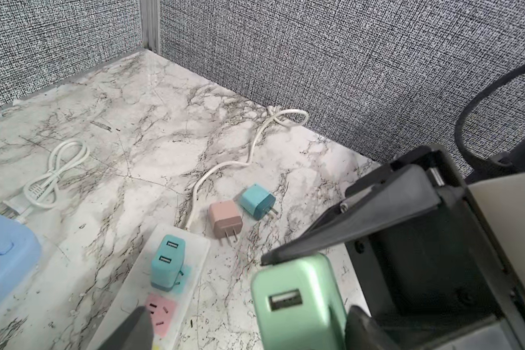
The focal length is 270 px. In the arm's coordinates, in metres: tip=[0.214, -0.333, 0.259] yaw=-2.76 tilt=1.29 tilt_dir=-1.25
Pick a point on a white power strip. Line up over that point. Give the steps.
White power strip: pixel (160, 310)
Going straight down, the gripper lands: below the picture
Error right in the picture ≈ -0.044 m
Error up in the picture ≈ 0.075 m
Picture right, in the arm's axes = (cos(yaw), sin(yaw)) = (cos(-2.76), sin(-2.76)) = (-0.928, -0.372)
Picture up, in the arm's axes = (-sin(yaw), cos(yaw)) = (0.372, -0.928)
Move = error right × picture right + error up × picture up = -0.044 × (-0.928, -0.372) + 0.075 × (0.372, -0.928) = (0.069, -0.053) m
New position = tip + move = (0.214, -0.333) + (0.069, -0.053) = (0.283, -0.386) m
Distance to move = √(0.069² + (-0.053)²) = 0.087 m
Lined up before moving (within 0.02 m)? 0.087 ≥ 0.02, so no
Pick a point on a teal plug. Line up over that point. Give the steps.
Teal plug: pixel (258, 201)
Going straight down, the gripper lands: below the picture
Error right in the picture ≈ 0.071 m
Error up in the picture ≈ 0.236 m
Picture right, in the arm's axes = (cos(yaw), sin(yaw)) = (cos(-2.76), sin(-2.76)) = (-0.928, -0.372)
Picture up, in the arm's axes = (-sin(yaw), cos(yaw)) = (0.372, -0.928)
Move = error right × picture right + error up × picture up = 0.071 × (-0.928, -0.372) + 0.236 × (0.372, -0.928) = (0.022, -0.245) m
New position = tip + move = (0.214, -0.333) + (0.022, -0.245) = (0.236, -0.578) m
Distance to move = √(0.022² + (-0.245)²) = 0.246 m
Lined up before moving (within 0.02 m)? 0.246 ≥ 0.02, so no
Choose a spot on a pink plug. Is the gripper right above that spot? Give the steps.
Pink plug: pixel (224, 217)
Going straight down, the gripper lands: below the picture
Error right in the picture ≈ 0.020 m
Error up in the picture ≈ 0.199 m
Picture right, in the arm's axes = (cos(yaw), sin(yaw)) = (cos(-2.76), sin(-2.76)) = (-0.928, -0.372)
Picture up, in the arm's axes = (-sin(yaw), cos(yaw)) = (0.372, -0.928)
Move = error right × picture right + error up × picture up = 0.020 × (-0.928, -0.372) + 0.199 × (0.372, -0.928) = (0.055, -0.192) m
New position = tip + move = (0.214, -0.333) + (0.055, -0.192) = (0.269, -0.525) m
Distance to move = √(0.055² + (-0.192)²) = 0.200 m
Lined up (within 0.02 m)? 0.200 ≥ 0.02, so no
